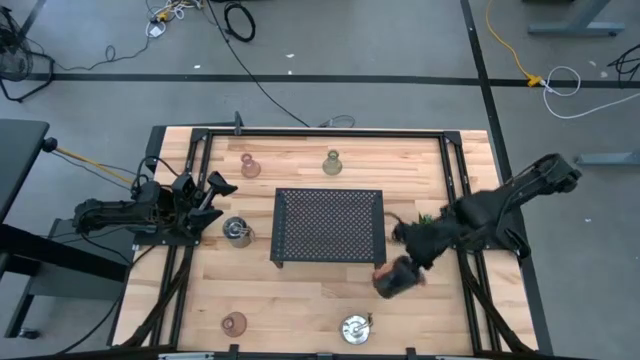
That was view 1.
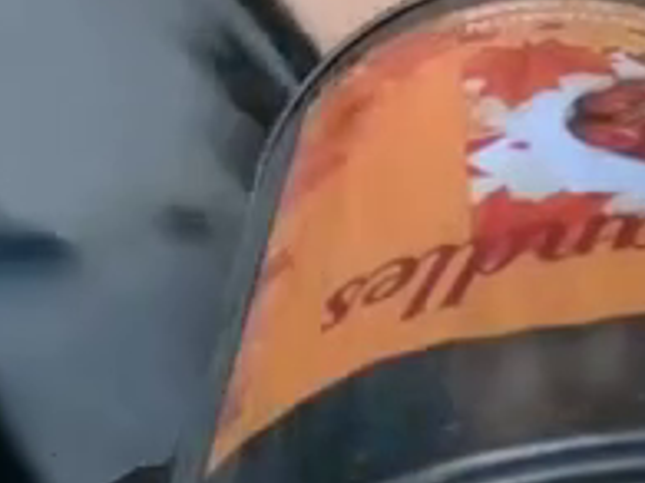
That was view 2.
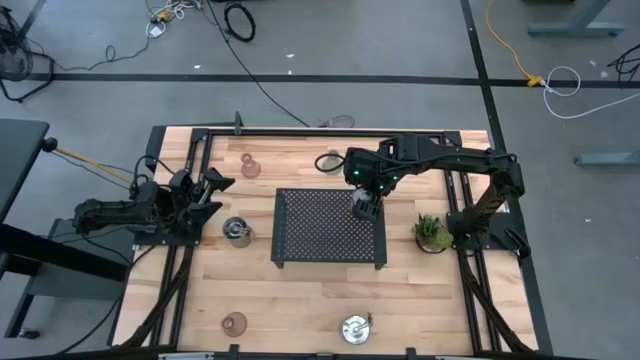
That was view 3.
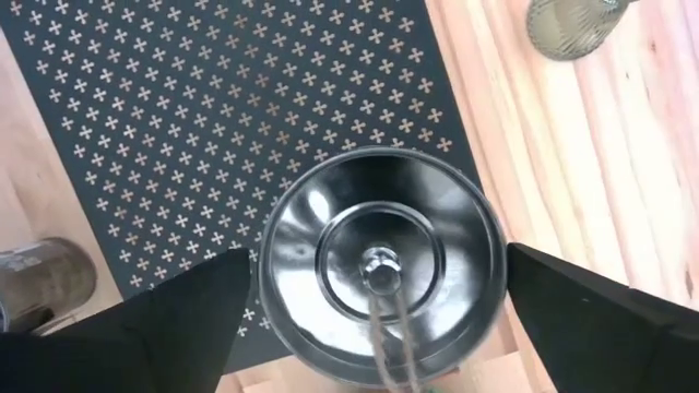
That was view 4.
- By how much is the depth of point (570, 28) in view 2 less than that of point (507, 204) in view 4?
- 8.5 inches.
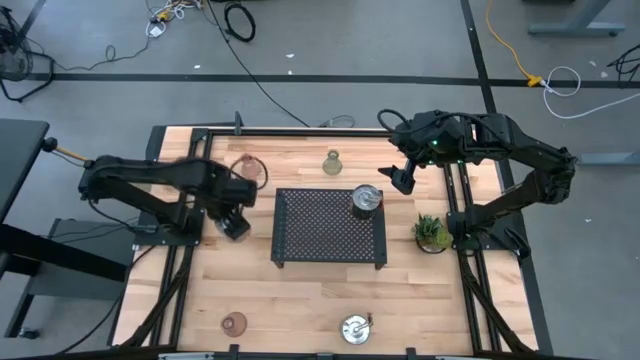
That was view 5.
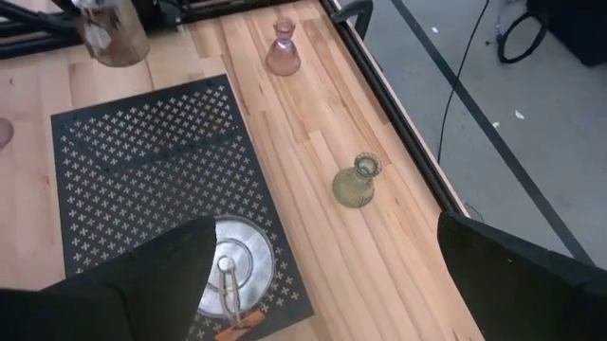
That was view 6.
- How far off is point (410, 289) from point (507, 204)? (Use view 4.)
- 9.9 inches.
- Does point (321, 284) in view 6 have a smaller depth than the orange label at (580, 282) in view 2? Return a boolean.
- False
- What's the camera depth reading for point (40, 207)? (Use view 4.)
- 13.7 inches.
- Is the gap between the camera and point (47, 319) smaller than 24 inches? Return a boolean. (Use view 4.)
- True
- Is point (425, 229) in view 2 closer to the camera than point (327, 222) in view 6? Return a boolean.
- True
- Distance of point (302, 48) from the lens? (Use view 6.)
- 24.8 inches.
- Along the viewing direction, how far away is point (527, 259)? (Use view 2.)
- 3.0 inches.
